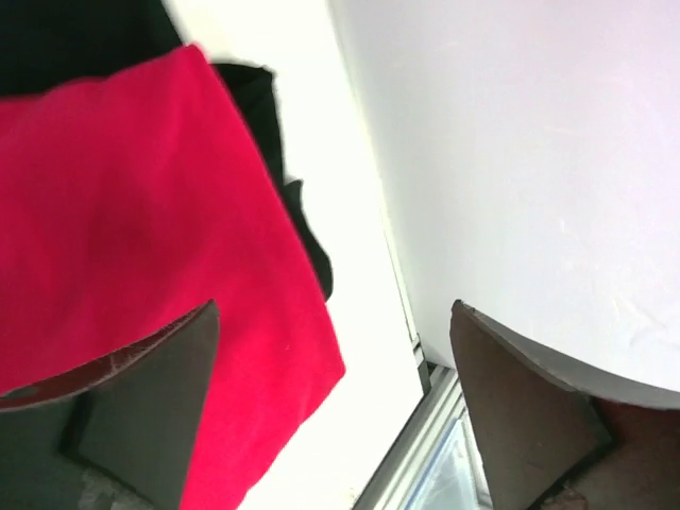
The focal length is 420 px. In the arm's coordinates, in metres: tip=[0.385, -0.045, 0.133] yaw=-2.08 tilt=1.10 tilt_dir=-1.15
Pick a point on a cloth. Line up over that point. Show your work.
Cloth: pixel (60, 41)
Where the gripper would land: (172, 286)
Offset right in the image ≈ -0.049 m
Offset up in the image ≈ 0.111 m
Image right, in the arm's axes = (cos(yaw), sin(yaw)) = (cos(-2.08), sin(-2.08)) = (-0.487, -0.873)
Image up, in the arm's axes = (-sin(yaw), cos(yaw)) = (0.873, -0.487)
Move = offset right × image right + offset up × image up = -0.049 × (-0.487, -0.873) + 0.111 × (0.873, -0.487) = (0.121, -0.011) m
New position = tip + move = (0.385, -0.045) + (0.121, -0.011) = (0.506, -0.056) m
Length of the move = √(0.121² + (-0.011)²) = 0.121 m
Lined up before the move (within 0.02 m)? 0.121 ≥ 0.02, so no
